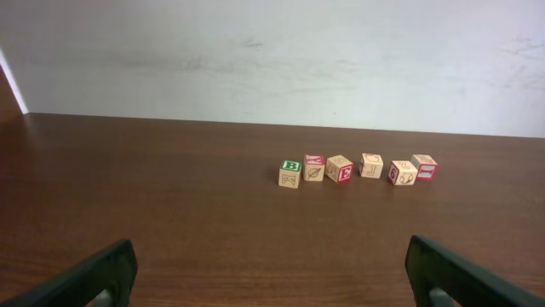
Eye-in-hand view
Report fingertip-to-red-sided block at (425, 167) range. [cm] Reply in plain English.
43.3 cm from the fingertips.
The gripper needs to line up with the pale block at (370, 165); what side-to-side move does that take? [cm] Reply in plain English.
Something like 15.7 cm to the right.
I want to know how far the pale block at (370, 165) is from the camera. [cm] Reply in plain English.
It's 44.5 cm away.
